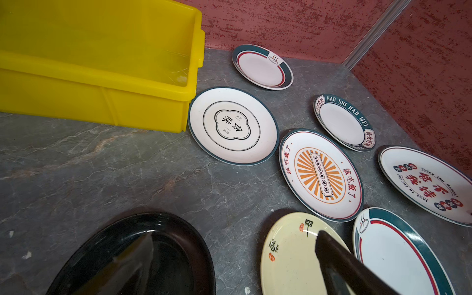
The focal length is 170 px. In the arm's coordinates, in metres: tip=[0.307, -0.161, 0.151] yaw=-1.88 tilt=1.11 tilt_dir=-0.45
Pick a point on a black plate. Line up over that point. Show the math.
Black plate: pixel (102, 243)
Spot straight below the gripper: (201, 259)
Offset right in the image ≈ -0.106 m
Offset up in the image ≈ 0.012 m
Image right, in the arm's axes = (cos(yaw), sin(yaw)) = (cos(-1.88), sin(-1.88)) = (-0.304, -0.953)
Image up, in the arm's axes = (-sin(yaw), cos(yaw)) = (0.953, -0.304)
Move = offset right × image right + offset up × image up = -0.106 × (-0.304, -0.953) + 0.012 × (0.953, -0.304) = (0.044, 0.097) m
Target = tip + move = (0.307, -0.161) + (0.044, 0.097) = (0.351, -0.064) m
Length of the move = √(0.044² + 0.097²) = 0.107 m
Lined up before moving (within 0.02 m)? 0.107 ≥ 0.02, so no
